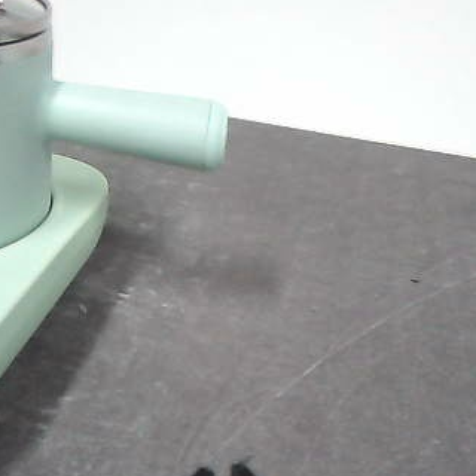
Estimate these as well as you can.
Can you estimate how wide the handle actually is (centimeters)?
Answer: 2.8 cm
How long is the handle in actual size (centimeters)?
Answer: 8.1 cm
